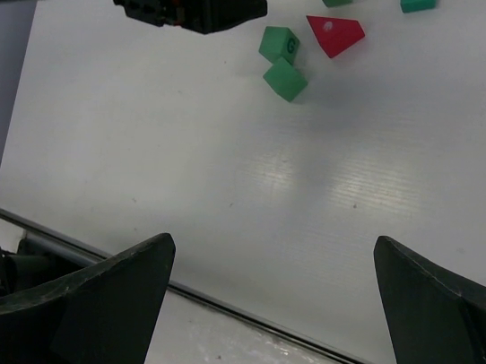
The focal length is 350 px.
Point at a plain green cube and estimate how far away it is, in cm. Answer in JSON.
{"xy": [284, 79], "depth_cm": 35.9}
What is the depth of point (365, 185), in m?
0.337
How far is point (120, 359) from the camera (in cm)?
10.5
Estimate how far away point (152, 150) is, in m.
0.478
